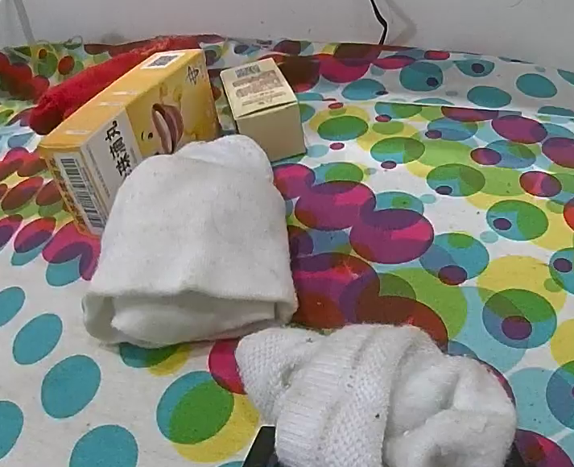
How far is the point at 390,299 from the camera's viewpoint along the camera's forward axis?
0.478 ft

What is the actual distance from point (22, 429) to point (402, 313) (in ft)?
0.41

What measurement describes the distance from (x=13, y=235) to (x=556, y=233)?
0.23m

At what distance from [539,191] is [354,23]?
0.516ft

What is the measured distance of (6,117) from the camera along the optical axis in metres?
0.33

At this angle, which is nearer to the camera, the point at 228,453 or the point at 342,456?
the point at 342,456

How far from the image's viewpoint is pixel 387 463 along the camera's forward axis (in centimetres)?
8.8

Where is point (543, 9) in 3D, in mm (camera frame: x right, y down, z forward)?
(137, -135, 236)

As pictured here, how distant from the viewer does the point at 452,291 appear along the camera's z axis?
0.14m

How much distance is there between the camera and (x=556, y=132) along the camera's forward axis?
0.668ft

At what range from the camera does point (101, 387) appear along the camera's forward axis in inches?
5.52

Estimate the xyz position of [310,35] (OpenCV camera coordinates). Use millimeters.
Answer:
(10, -120, 283)

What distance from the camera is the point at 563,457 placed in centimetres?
9.8

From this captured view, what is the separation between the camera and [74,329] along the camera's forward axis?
160mm

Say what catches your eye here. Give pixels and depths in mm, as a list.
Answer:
- yellow box (134, 131): 188 mm
- balled white sock (391, 405): 93 mm
- folded white sock (194, 252): 133 mm
- small beige box (262, 103): 202 mm

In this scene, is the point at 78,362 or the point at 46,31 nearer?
the point at 78,362

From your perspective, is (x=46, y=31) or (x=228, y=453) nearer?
(x=228, y=453)

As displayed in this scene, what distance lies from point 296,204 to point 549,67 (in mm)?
187
